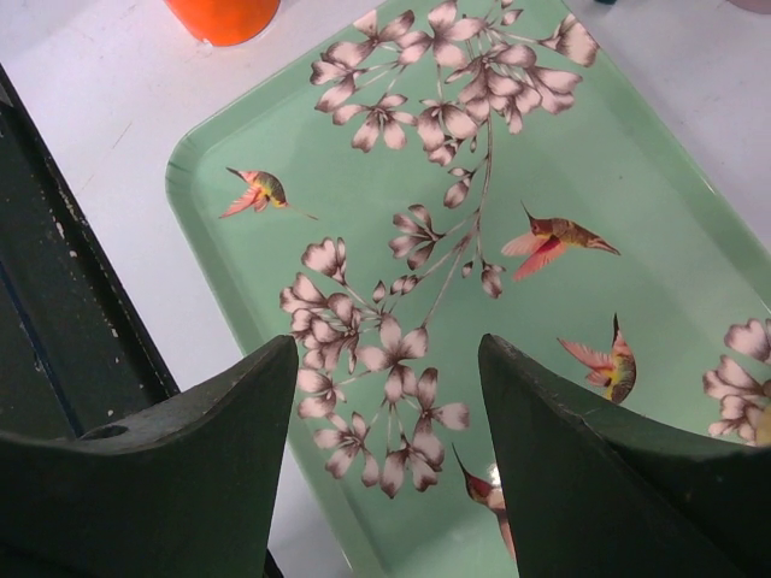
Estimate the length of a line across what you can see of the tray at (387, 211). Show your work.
Physical span: about 28.3 cm
Edges: (305, 364), (691, 161)
Apparent span = sqrt((691 - 305)^2 + (364 - 161)^2) = 436 px
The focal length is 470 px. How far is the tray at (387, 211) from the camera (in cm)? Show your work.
Distance = focal length * physical span / apparent span = 470 * 28.3 / 436 = 30.5 cm
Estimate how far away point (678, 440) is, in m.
0.069
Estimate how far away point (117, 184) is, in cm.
37.3
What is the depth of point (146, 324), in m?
0.350
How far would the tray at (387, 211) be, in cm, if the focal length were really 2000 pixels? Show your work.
Distance = focal length * physical span / apparent span = 2000 * 28.3 / 436 = 129.8 cm
